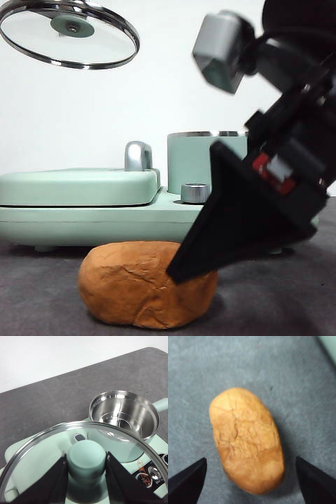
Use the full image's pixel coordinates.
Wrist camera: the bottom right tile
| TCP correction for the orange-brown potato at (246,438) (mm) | 4 to the left, 17 up |
